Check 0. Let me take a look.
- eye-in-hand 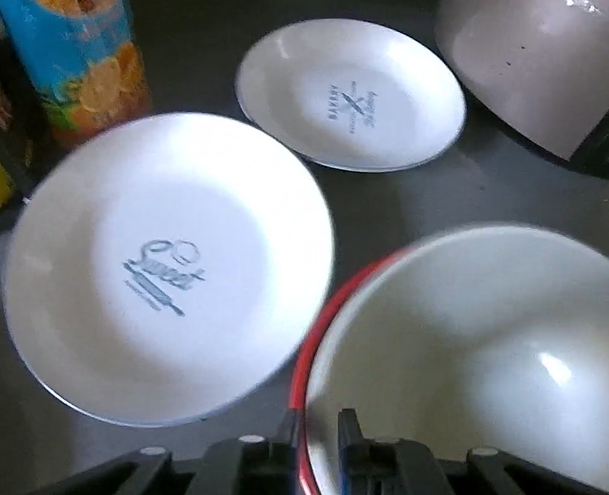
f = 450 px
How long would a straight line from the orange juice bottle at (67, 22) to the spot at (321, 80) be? approx. 21.6cm
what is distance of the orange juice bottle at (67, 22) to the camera approx. 20.9cm
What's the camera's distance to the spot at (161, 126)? approx. 29.7cm
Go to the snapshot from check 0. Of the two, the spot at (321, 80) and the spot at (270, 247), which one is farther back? the spot at (321, 80)
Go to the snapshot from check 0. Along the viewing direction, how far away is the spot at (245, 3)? approx. 40.2cm
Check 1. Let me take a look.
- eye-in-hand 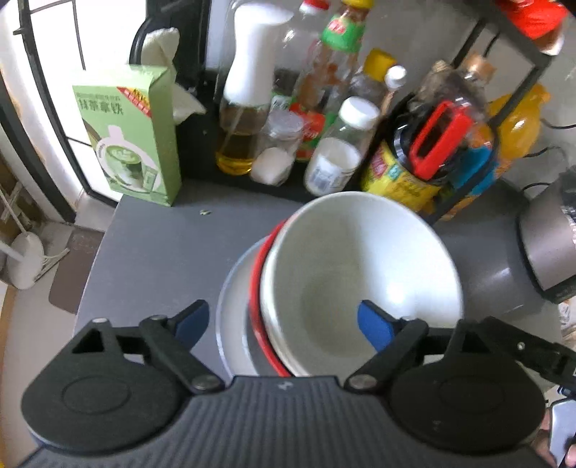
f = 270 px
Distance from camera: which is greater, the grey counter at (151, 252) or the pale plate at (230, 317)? the grey counter
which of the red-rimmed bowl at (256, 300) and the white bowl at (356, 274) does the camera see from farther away the white bowl
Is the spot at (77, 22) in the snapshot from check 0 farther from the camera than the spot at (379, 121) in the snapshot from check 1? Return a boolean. false
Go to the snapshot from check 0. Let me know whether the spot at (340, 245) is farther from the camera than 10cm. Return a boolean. true
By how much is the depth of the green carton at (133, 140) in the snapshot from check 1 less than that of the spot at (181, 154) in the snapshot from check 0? 9.2cm
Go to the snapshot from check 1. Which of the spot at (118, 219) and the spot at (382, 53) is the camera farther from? the spot at (118, 219)
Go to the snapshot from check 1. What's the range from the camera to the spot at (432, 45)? approx. 28.3cm
